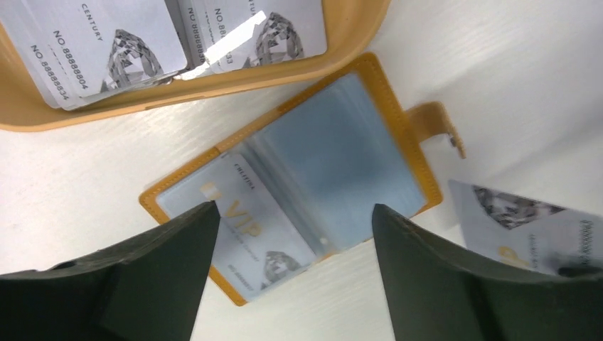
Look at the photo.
**To increase the gap between the VIP card at (259, 238) and the single held card at (523, 227) by moving only the VIP card at (259, 238), do I sweep it left or right in the image?**
left

**If the hand sits mid-frame, which side of it, left or right, has more room to spare because of the single held card at (523, 227)?**
left

